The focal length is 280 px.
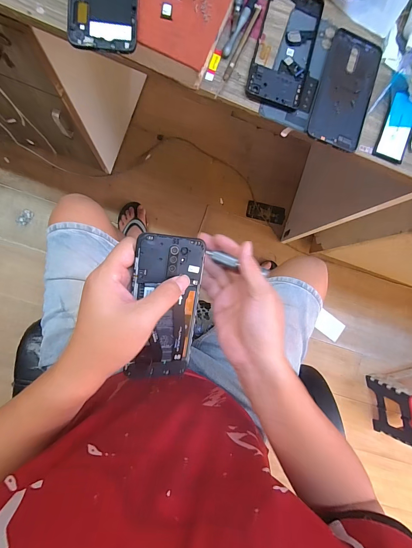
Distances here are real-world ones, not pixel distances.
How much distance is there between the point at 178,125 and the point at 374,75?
2.758 ft

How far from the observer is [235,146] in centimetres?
112.8

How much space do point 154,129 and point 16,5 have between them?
780 mm

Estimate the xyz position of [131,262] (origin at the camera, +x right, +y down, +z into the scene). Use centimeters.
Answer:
(-7.4, -1.1, 28.1)

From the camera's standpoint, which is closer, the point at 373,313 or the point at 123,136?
the point at 123,136

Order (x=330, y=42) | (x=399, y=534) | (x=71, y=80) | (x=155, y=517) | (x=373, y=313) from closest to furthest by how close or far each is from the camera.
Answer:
(x=155, y=517)
(x=399, y=534)
(x=330, y=42)
(x=71, y=80)
(x=373, y=313)

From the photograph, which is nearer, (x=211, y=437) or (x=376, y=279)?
(x=211, y=437)

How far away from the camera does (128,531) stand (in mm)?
190

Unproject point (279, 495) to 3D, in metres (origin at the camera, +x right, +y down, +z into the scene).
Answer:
(0.062, 0.188, 0.240)

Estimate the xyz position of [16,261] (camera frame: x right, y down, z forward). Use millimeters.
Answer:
(-703, -46, 1049)

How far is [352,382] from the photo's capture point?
3.823 ft

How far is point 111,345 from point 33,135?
886 millimetres

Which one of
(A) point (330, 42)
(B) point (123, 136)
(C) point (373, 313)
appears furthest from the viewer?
(C) point (373, 313)

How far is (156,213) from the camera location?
43.32 inches

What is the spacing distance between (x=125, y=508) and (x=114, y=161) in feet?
3.552

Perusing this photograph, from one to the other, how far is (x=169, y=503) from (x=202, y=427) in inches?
4.29

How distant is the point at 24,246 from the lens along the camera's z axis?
104.6 cm

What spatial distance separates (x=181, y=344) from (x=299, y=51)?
0.423 metres

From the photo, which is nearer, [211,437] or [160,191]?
[211,437]

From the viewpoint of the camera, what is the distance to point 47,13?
349mm

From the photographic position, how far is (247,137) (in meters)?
1.126

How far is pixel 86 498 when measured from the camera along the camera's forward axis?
20.3 cm

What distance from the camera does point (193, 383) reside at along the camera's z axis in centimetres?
41.2
